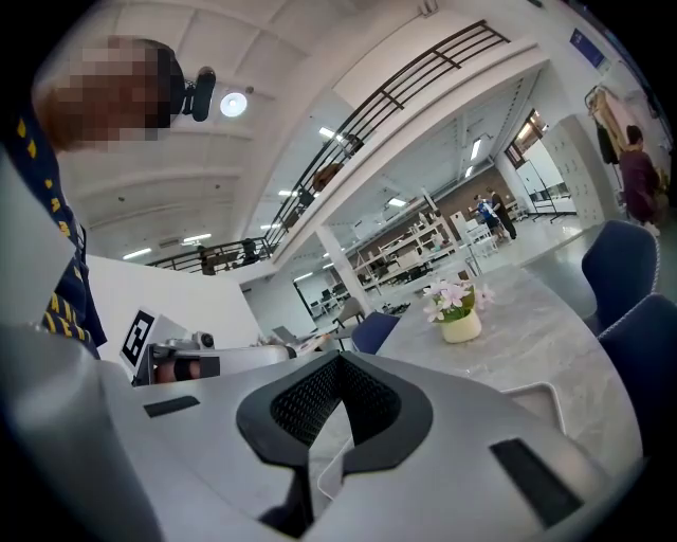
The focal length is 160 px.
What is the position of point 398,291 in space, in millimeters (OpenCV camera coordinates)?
(1232, 339, 3288)

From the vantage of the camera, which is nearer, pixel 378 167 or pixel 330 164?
pixel 378 167

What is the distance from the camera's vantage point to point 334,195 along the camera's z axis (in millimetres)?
2897

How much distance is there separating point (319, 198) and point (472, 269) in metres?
2.97

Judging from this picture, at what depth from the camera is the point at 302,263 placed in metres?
5.07

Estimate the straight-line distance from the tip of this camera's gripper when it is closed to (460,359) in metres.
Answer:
0.45

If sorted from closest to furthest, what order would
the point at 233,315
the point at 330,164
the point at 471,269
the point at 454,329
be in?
the point at 454,329 < the point at 471,269 < the point at 233,315 < the point at 330,164

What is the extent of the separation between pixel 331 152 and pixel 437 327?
365.0cm

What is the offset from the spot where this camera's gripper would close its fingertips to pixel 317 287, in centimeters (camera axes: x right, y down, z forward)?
(-72.9, 33.5, 512.5)

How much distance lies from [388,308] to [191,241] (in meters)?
6.52

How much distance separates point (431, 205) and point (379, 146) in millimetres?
1238

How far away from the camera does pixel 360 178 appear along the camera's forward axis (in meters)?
2.49

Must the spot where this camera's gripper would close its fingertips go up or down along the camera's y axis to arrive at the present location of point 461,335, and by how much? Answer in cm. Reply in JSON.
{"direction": "down", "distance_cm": 12.5}

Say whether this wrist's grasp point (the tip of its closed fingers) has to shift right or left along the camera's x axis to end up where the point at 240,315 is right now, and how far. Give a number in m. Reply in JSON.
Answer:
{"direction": "left", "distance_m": 1.786}

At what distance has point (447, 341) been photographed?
0.44 meters

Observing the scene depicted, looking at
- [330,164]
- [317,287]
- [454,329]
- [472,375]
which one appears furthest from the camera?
[317,287]

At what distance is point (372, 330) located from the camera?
0.84 m

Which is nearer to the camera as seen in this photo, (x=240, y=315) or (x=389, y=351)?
(x=389, y=351)

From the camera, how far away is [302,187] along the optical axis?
3629 millimetres

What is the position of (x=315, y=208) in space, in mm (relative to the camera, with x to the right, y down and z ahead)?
(-510, -1411, 3177)

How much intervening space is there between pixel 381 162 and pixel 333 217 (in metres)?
1.50

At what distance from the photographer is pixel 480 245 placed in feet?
10.84

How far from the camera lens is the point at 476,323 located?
381mm

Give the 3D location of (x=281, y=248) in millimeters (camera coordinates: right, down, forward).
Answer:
(-1634, -769, 4312)

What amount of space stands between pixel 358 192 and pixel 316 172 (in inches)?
51.72

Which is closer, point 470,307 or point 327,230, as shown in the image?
point 470,307

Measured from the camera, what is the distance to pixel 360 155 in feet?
7.46
